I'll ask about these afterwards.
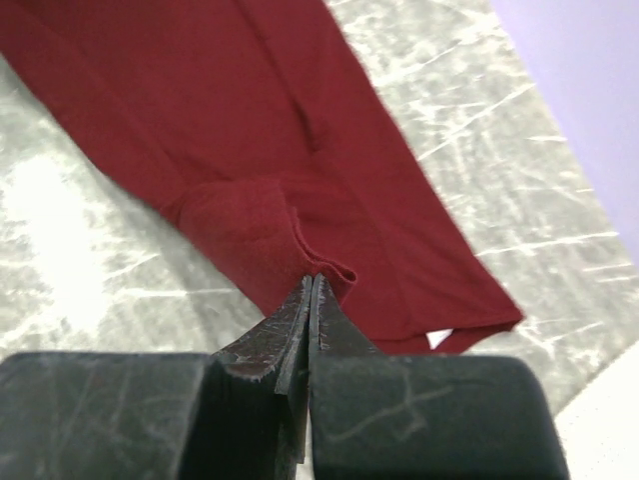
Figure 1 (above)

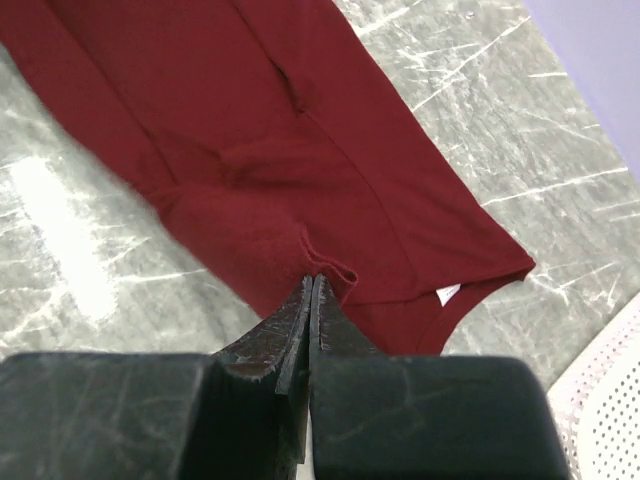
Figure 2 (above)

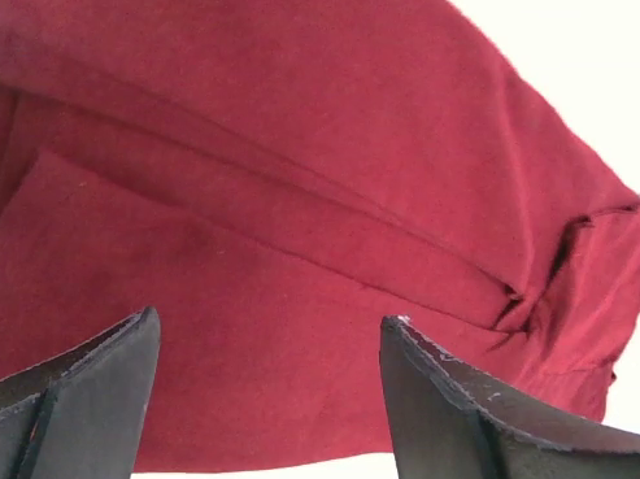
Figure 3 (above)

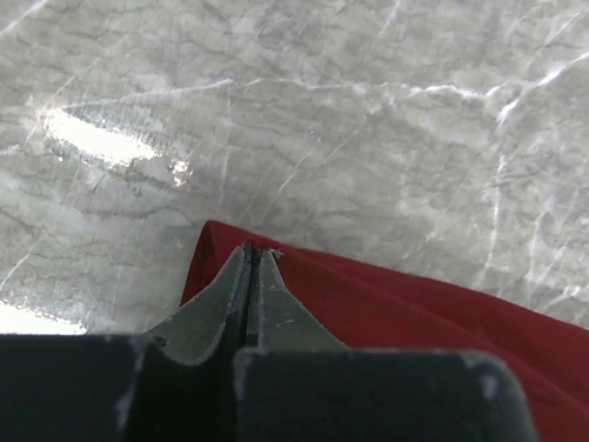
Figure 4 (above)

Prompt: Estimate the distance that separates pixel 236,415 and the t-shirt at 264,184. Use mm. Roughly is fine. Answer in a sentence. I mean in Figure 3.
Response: In the real scene, pixel 236,415 and the t-shirt at 264,184 are separated by 115mm, point to point.

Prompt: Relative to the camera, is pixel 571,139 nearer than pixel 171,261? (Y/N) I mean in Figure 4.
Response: N

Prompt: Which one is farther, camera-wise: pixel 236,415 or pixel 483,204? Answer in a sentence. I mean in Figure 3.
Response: Between pixel 236,415 and pixel 483,204, the more distant from the lens is pixel 483,204.

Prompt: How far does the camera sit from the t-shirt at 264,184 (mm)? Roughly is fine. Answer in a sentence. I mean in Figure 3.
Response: In camera coordinates, the t-shirt at 264,184 has a depth of 215mm.

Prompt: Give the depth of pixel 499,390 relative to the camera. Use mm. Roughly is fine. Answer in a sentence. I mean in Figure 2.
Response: Along the camera's viewing axis, pixel 499,390 is 32mm out.

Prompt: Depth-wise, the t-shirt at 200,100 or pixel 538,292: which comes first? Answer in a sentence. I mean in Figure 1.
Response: Of the two, the t-shirt at 200,100 and pixel 538,292, the one nearest the camera is the t-shirt at 200,100.

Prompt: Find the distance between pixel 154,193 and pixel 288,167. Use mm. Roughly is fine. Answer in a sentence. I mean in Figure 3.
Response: The distance of pixel 154,193 from pixel 288,167 is about 58mm.

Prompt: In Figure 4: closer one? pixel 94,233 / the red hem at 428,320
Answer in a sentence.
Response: Between pixel 94,233 and the red hem at 428,320, the one closer to the camera is pixel 94,233.

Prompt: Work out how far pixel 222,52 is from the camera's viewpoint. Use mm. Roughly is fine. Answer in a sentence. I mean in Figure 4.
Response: Pixel 222,52 has a depth from the camera of 229mm.

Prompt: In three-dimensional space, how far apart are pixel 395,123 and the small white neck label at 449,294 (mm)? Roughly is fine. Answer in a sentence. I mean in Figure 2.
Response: Pixel 395,123 and the small white neck label at 449,294 are 195mm apart.

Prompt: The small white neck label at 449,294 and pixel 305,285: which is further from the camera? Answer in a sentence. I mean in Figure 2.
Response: Out of the small white neck label at 449,294 and pixel 305,285, the one further from the camera is the small white neck label at 449,294.

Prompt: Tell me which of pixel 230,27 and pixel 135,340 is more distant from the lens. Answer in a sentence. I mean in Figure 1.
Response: Of pixel 230,27 and pixel 135,340, the camera is farther from pixel 230,27.

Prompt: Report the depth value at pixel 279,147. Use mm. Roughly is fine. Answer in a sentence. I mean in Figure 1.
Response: Measured from the camera, pixel 279,147 is 429mm away.

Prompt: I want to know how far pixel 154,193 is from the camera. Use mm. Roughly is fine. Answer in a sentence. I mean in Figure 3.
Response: The estimated depth of pixel 154,193 from the camera is 186mm.

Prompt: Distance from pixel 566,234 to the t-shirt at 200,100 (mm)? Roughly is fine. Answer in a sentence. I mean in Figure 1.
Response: The distance from the t-shirt at 200,100 to pixel 566,234 is 485mm.

